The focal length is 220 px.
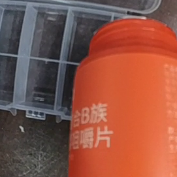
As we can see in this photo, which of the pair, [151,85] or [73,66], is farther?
[73,66]

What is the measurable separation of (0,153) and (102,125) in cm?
11.5

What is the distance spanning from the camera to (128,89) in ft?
0.21

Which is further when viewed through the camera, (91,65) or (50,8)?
(50,8)

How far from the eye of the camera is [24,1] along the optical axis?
0.13 m

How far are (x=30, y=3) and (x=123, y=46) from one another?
0.271 feet

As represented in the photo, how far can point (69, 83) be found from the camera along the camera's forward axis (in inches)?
5.41

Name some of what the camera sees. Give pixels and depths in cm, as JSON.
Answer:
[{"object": "orange bottle", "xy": [136, 136], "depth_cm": 5.8}]

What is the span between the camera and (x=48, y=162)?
0.15 m

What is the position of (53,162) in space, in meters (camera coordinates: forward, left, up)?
(0.146, 0.026, -0.051)

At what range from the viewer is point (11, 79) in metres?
0.14

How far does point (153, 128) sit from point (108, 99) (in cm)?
1.6

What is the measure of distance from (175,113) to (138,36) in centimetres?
3.2

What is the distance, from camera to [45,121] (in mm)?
144

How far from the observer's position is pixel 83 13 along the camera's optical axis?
0.13m

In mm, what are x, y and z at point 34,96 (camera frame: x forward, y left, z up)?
(140, 35, -5)

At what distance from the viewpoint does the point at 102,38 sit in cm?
8.4
